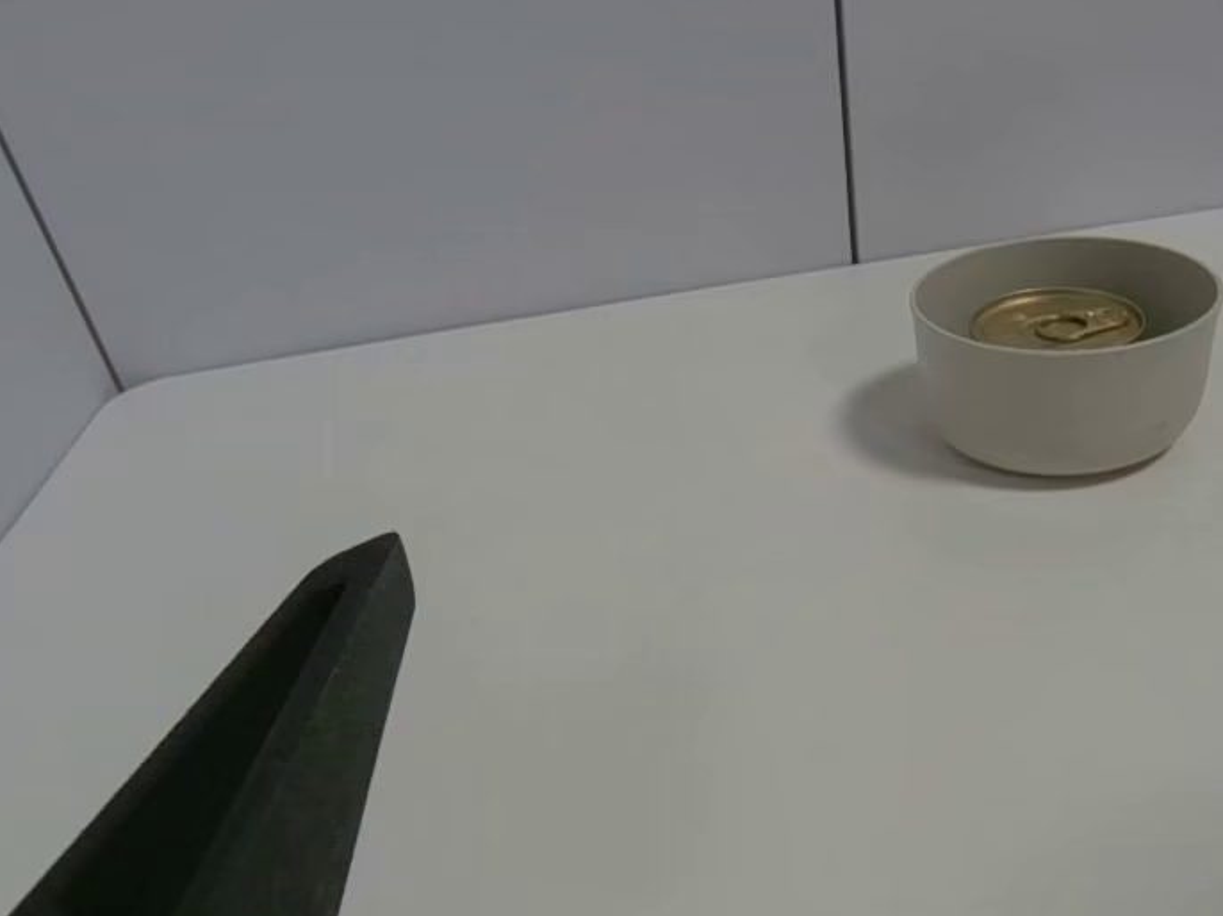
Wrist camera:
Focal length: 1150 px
Across, is the bowl seen at (1067, 410) bigger than 2 inches?
Yep.
Depth reading at the bowl seen at (1067, 410)?
15.7 inches.
Estimate the real-world distance between the bowl seen at (1067, 410) and the can seen at (1058, 314).
3.1 inches.
